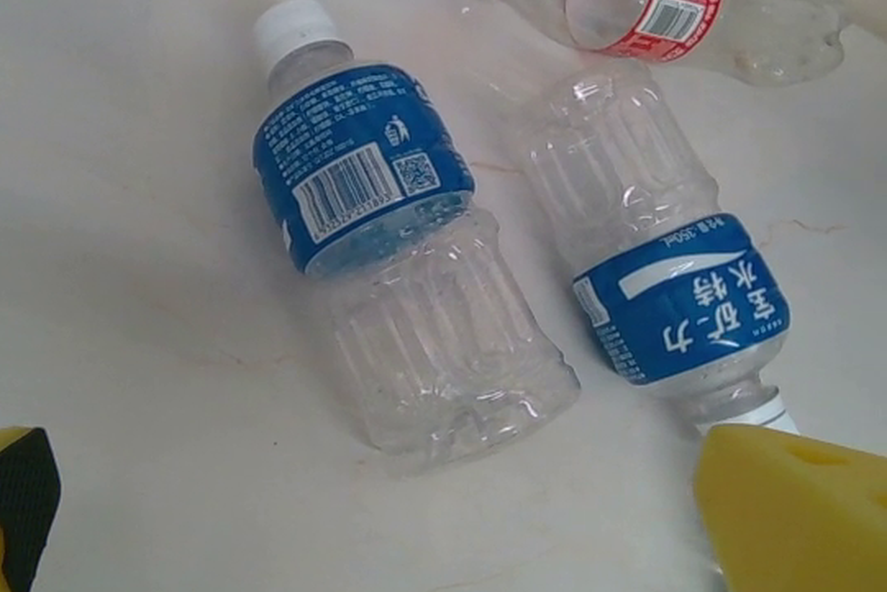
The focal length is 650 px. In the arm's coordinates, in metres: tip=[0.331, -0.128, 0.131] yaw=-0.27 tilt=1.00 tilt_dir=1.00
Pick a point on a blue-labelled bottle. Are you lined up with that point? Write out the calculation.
Blue-labelled bottle: pixel (454, 371)
Where the gripper would land if lowered vertically: (209, 510)
Offset right in the picture ≈ 0.051 m
Offset up in the picture ≈ 0.033 m
Picture right, in the arm's axes = (cos(yaw), sin(yaw)) = (cos(-0.27), sin(-0.27)) = (0.964, -0.267)
Picture up, in the arm's axes = (-sin(yaw), cos(yaw)) = (0.267, 0.964)
Move = offset right × picture right + offset up × picture up = 0.051 × (0.964, -0.267) + 0.033 × (0.267, 0.964) = (0.058, 0.018) m
Goal = tip + move = (0.331, -0.128) + (0.058, 0.018) = (0.389, -0.110) m
Distance to move = √(0.058² + 0.018²) = 0.061 m
Lined up (within 0.02 m)? 0.061 ≥ 0.02, so no
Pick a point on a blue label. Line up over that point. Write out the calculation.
Blue label: pixel (692, 297)
Where the gripper would land if lowered vertically: (209, 510)
Offset right in the picture ≈ 0.148 m
Offset up in the picture ≈ 0.067 m
Picture right, in the arm's axes = (cos(yaw), sin(yaw)) = (cos(-0.27), sin(-0.27)) = (0.964, -0.267)
Picture up, in the arm's axes = (-sin(yaw), cos(yaw)) = (0.267, 0.964)
Move = offset right × picture right + offset up × picture up = 0.148 × (0.964, -0.267) + 0.067 × (0.267, 0.964) = (0.161, 0.025) m
Goal = tip + move = (0.331, -0.128) + (0.161, 0.025) = (0.492, -0.103) m
Distance to move = √(0.161² + 0.025²) = 0.163 m
Lined up before the move (within 0.02 m)? 0.163 ≥ 0.02, so no
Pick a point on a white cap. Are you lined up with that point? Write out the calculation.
White cap: pixel (294, 23)
Where the gripper would land if lowered vertically: (209, 510)
Offset right in the picture ≈ 0.003 m
Offset up in the picture ≈ 0.148 m
Picture right, in the arm's axes = (cos(yaw), sin(yaw)) = (cos(-0.27), sin(-0.27)) = (0.964, -0.267)
Picture up, in the arm's axes = (-sin(yaw), cos(yaw)) = (0.267, 0.964)
Move = offset right × picture right + offset up × picture up = 0.003 × (0.964, -0.267) + 0.148 × (0.267, 0.964) = (0.042, 0.142) m
Goal = tip + move = (0.331, -0.128) + (0.042, 0.142) = (0.373, 0.014) m
Distance to move = √(0.042² + 0.142²) = 0.148 m
Lined up (within 0.02 m)? 0.148 ≥ 0.02, so no
